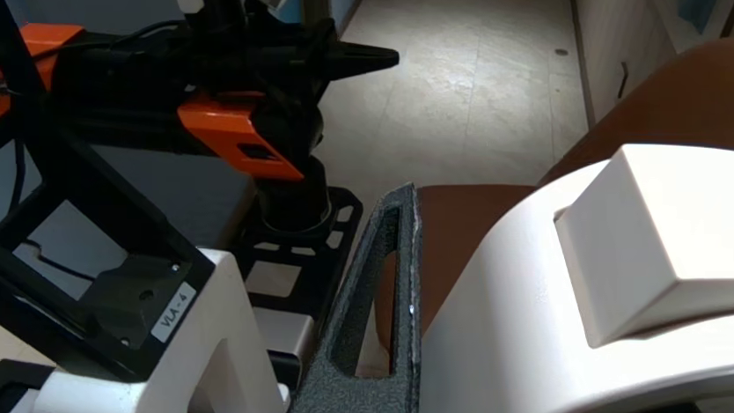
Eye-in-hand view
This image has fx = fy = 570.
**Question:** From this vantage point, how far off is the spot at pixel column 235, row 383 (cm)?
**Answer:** 46.4 cm.

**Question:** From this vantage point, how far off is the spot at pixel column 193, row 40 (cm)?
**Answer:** 62.3 cm.

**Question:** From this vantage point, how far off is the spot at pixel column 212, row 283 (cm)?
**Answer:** 39.2 cm.

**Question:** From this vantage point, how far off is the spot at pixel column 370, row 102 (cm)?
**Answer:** 245.0 cm.

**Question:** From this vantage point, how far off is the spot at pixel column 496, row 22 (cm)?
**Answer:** 315.4 cm.

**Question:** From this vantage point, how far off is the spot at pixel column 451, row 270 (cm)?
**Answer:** 92.7 cm.

